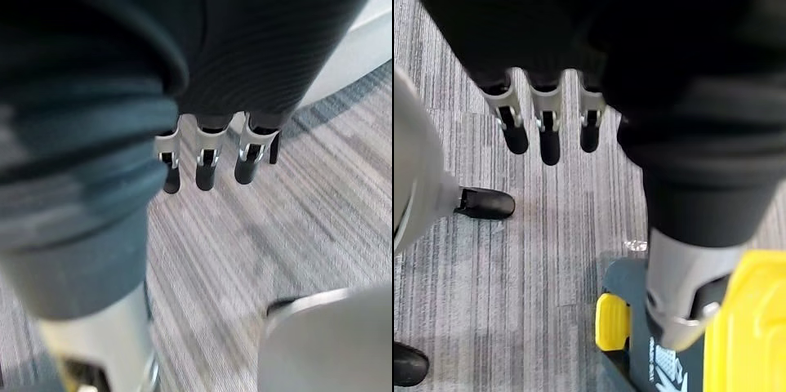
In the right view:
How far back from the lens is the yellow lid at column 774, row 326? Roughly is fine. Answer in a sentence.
The yellow lid at column 774, row 326 lies at roughly 23 cm from the camera.
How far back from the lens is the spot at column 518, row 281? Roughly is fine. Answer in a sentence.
The spot at column 518, row 281 lies at roughly 55 cm from the camera.
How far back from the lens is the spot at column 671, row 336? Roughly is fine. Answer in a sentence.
The spot at column 671, row 336 lies at roughly 12 cm from the camera.
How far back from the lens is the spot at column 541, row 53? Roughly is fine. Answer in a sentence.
The spot at column 541, row 53 lies at roughly 6 cm from the camera.
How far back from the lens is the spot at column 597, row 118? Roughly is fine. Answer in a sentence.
The spot at column 597, row 118 lies at roughly 17 cm from the camera.
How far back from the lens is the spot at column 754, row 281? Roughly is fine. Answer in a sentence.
The spot at column 754, row 281 lies at roughly 24 cm from the camera.
